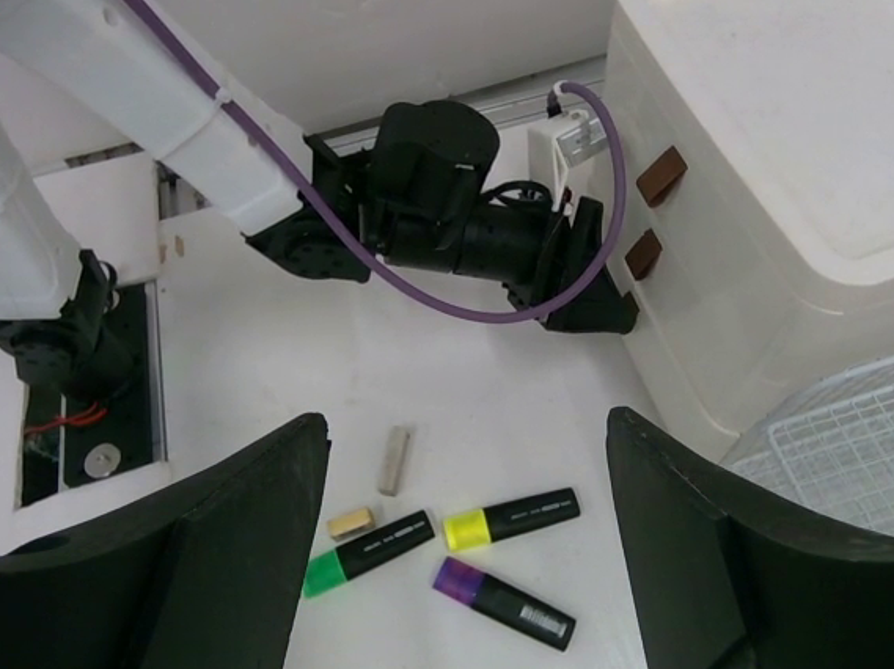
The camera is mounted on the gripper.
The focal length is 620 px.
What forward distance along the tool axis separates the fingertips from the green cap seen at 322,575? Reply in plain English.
Close to 8.1 cm.

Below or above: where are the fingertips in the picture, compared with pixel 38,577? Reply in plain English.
In the picture, the fingertips are above pixel 38,577.

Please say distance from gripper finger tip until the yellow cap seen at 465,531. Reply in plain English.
34.2 cm, roughly.

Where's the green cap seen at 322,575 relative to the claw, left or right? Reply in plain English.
For the green cap seen at 322,575, it's left.

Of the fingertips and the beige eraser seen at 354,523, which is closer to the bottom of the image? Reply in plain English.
The beige eraser seen at 354,523 is closer to the bottom edge than the fingertips.

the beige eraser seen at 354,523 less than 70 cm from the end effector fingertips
yes

